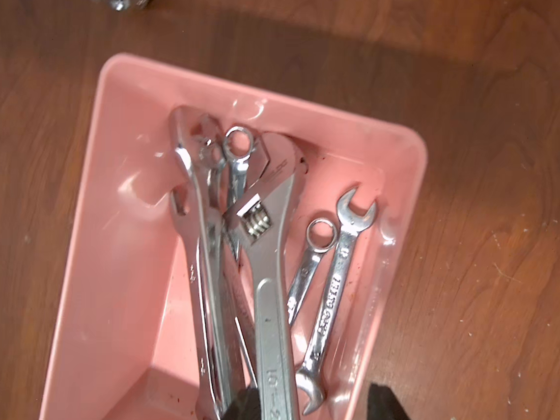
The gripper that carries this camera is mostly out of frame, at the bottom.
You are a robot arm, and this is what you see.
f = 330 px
With respect to the gripper tips, the lateral displacement of the large adjustable wrench @ x=258, y=216 is 4.0 centimeters left.
In camera coordinates, the large adjustable wrench @ x=258, y=216 has a depth of 20.1 centimeters.
For the arm to point straight at the large adjustable wrench @ x=258, y=216, its up/down shift in the gripper's own frame is 0.1 centimeters up.
